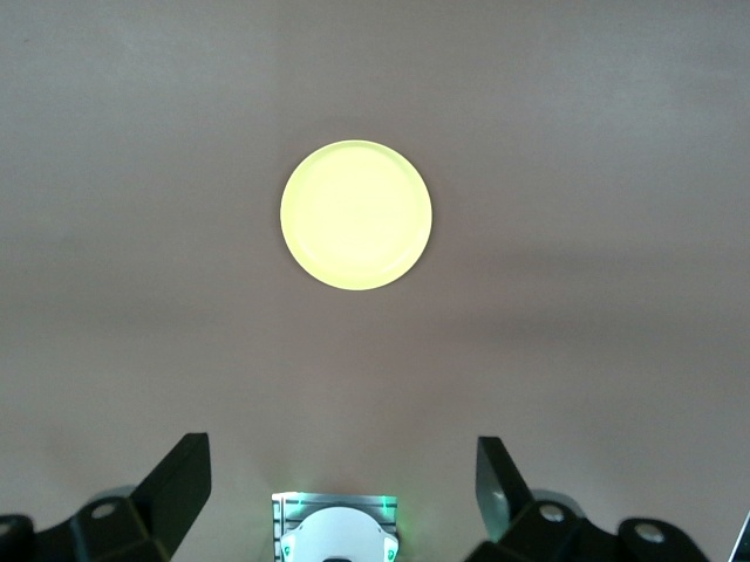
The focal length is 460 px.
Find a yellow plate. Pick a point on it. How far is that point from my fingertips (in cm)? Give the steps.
Where the fingertips would meet: pixel (348, 447), depth ≈ 16.4 cm
Yellow plate: pixel (355, 201), depth ≈ 56.1 cm
Forward = object depth - fingertip depth = 56.1 - 16.4 = 39.7 cm
Right of the fingertips ≈ -1.7 cm
Down from the fingertips ≈ -16.0 cm
Straight-line distance = √(forward² + right² + down²) = √(39.7² + (-1.7)² + (-16.0)²) = 42.8 cm
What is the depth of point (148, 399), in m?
0.647
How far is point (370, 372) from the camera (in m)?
0.637
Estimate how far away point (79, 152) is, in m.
0.542
